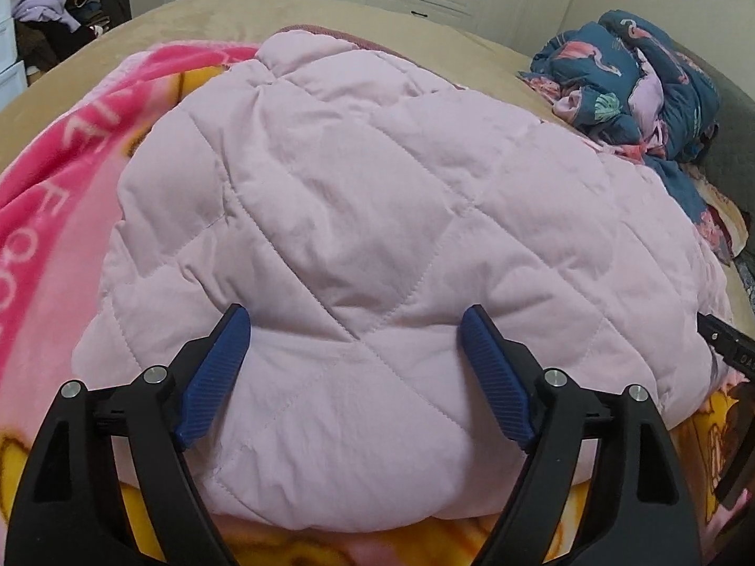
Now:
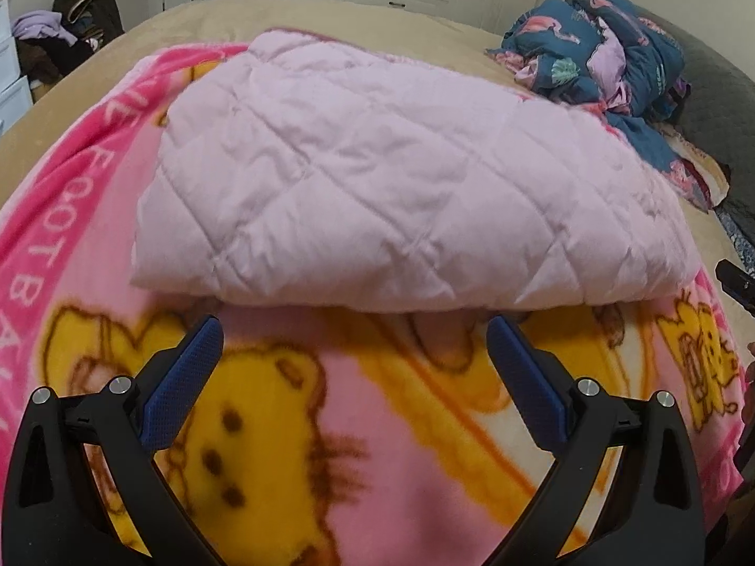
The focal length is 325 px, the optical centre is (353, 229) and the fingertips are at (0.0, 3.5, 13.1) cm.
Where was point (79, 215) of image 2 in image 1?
[20, 290]
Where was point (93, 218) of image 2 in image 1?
[36, 298]
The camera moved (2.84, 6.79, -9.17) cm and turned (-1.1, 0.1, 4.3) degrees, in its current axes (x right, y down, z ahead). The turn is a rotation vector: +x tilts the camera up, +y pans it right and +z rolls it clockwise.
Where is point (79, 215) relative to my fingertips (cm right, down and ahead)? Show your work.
In image 1: (20, 290)
Lens distortion: too large to triangulate
Estimated depth: about 21.6 cm
Right of the camera: about -24.7 cm
Down from the camera: about -1.2 cm
From the fingertips = (right, down, depth) - fingertips = (-24.7, -1.2, 21.6) - (0.0, 3.5, 13.1) = (-24.7, -4.7, 8.5) cm
Would the fingertips close on that exact spot? no
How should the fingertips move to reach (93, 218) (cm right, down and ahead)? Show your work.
In image 1: (36, 298)
Lens distortion: too large to triangulate
Estimated depth: about 21.8 cm
Right of the camera: about -22.7 cm
Down from the camera: about -0.9 cm
From the fingertips = (right, down, depth) - fingertips = (-22.7, -0.9, 21.8) - (0.0, 3.5, 13.1) = (-22.7, -4.4, 8.7) cm
Would the fingertips close on that exact spot? no
